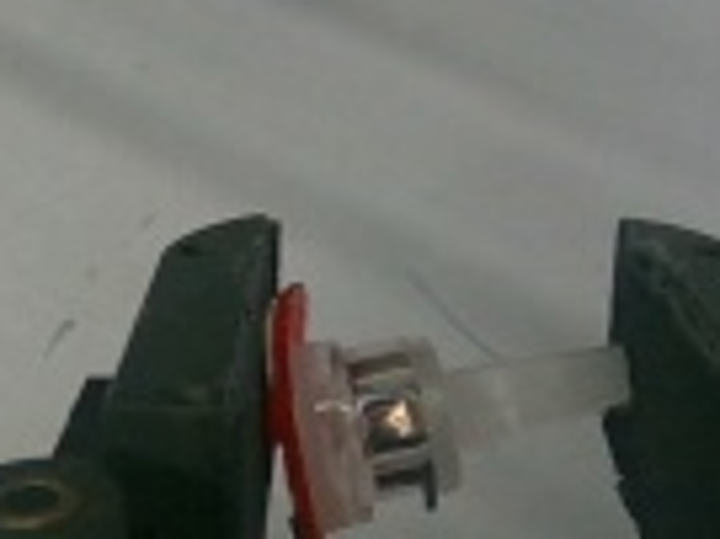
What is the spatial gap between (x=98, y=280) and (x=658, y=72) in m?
0.080

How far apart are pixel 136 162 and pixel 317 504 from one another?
8.2cm

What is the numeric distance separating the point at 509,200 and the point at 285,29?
0.041 m

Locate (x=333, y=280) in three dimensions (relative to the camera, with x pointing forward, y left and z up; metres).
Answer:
(0.152, 0.004, -0.001)

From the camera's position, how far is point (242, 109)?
16.1 centimetres

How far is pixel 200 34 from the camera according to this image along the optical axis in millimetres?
165

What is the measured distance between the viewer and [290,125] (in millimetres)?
159

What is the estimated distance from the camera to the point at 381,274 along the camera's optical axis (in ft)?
0.497

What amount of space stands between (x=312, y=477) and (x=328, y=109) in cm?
7.8

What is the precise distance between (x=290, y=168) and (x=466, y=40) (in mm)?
30

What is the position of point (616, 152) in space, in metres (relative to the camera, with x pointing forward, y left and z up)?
(0.152, -0.033, 0.015)

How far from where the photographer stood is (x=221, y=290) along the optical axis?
9.3cm

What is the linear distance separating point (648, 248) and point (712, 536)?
0.028 meters

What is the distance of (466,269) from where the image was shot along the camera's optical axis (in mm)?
150

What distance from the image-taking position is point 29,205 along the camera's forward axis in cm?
16.2

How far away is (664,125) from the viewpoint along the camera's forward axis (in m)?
0.152

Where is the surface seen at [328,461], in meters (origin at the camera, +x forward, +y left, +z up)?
(0.092, 0.003, -0.015)

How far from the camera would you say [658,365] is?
94 millimetres
